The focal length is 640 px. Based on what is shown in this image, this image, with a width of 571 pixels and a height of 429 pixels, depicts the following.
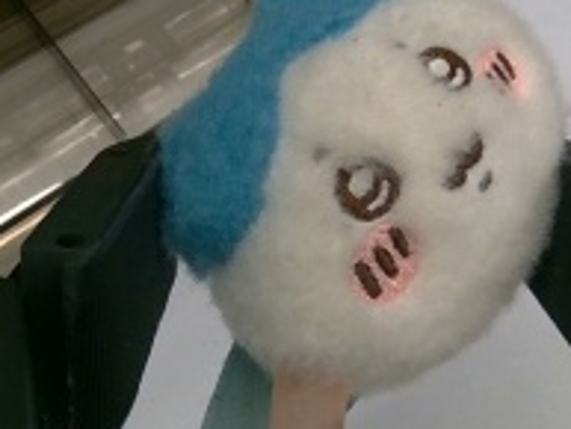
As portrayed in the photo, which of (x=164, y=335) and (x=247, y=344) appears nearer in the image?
(x=247, y=344)

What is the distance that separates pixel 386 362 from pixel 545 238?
2.8 cm

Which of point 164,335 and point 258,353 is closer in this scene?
point 258,353

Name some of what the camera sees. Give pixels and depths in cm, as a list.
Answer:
- round white plush toy (377, 190): 7.1 cm

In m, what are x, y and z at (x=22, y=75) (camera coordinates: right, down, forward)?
(-0.093, -0.049, 0.227)

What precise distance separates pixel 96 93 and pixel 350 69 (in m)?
0.173

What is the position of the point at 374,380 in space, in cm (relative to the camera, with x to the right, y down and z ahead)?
(1.0, 1.9, 7.4)

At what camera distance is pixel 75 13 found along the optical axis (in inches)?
9.32

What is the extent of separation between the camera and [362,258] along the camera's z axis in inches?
2.79

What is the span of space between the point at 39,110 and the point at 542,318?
0.183m

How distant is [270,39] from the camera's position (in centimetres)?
7.9

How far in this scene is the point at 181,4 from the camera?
0.242 m

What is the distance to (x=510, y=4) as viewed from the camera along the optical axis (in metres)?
0.254

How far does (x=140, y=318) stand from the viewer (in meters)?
0.085

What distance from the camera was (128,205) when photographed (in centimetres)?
7.7

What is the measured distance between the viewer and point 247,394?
0.283 feet
